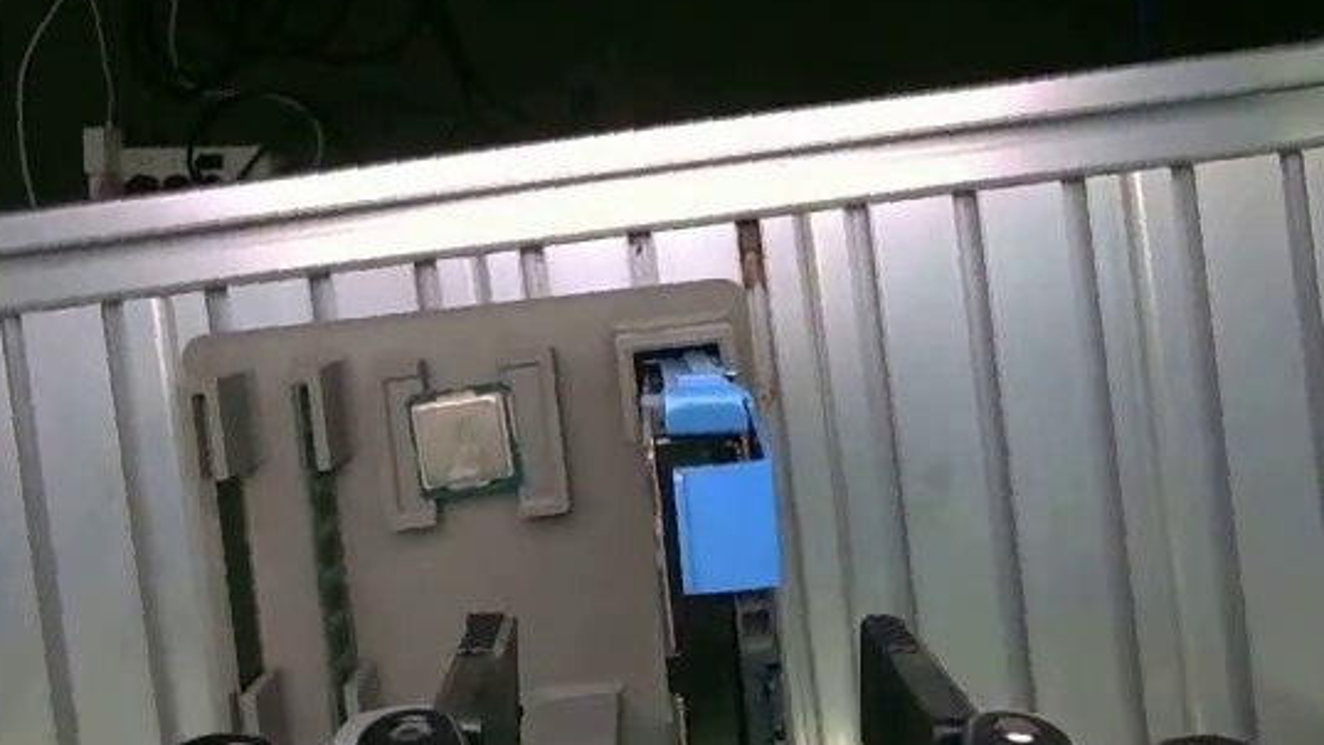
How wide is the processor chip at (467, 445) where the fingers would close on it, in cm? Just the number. 3.5
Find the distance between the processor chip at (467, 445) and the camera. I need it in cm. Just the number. 33.8
